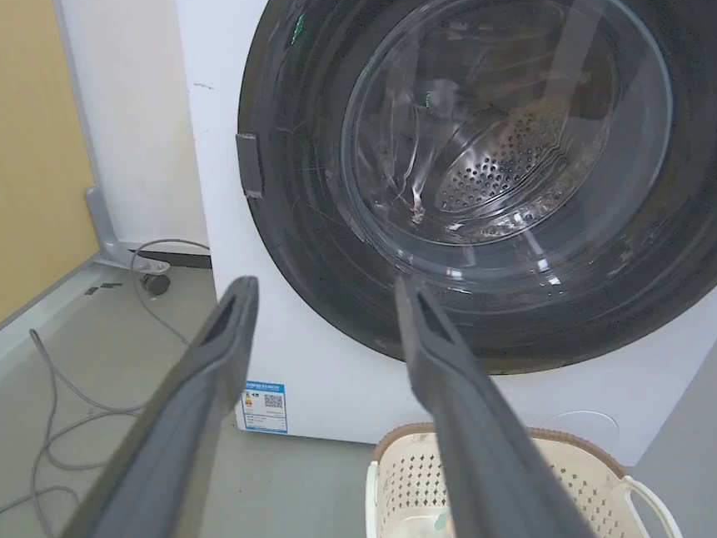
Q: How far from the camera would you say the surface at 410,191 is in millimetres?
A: About 476 millimetres from the camera.
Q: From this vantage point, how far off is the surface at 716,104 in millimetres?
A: That's 342 millimetres.
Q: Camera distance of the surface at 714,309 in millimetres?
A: Somewhere near 473 millimetres.
